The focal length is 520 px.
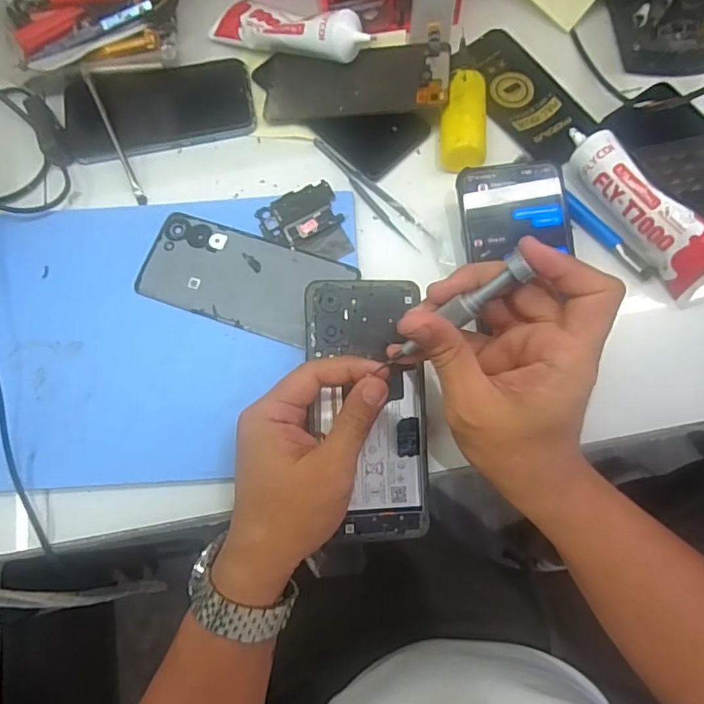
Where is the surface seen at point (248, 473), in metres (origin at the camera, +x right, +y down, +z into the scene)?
(-0.058, 0.068, 0.295)

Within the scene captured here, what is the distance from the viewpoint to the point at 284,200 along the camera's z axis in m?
0.422

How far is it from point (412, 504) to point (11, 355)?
31.0cm

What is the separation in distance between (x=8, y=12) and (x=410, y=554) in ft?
2.046

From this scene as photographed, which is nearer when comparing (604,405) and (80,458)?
(80,458)

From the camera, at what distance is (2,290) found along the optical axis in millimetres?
401

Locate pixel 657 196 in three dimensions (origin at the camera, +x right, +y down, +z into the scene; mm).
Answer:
(220, -112, 377)

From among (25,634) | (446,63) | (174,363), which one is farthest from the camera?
(25,634)

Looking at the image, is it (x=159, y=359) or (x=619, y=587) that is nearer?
(x=619, y=587)

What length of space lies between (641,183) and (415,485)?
272 mm

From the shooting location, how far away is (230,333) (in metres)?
0.389

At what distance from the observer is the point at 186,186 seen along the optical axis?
1.436 feet

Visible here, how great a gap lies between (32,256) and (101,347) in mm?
97

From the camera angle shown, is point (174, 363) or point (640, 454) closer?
point (174, 363)

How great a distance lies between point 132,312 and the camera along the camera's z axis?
39.8cm

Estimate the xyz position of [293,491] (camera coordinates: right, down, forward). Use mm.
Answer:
(-32, 76, 286)

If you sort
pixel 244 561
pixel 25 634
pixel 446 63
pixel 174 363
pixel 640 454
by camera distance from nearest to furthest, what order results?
1. pixel 244 561
2. pixel 174 363
3. pixel 446 63
4. pixel 25 634
5. pixel 640 454

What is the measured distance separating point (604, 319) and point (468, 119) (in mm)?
227

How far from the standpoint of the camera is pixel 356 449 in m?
0.311

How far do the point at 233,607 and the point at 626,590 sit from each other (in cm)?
22.3

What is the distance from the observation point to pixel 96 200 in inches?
17.27

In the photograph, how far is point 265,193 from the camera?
435 millimetres

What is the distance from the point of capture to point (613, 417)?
40.1 centimetres
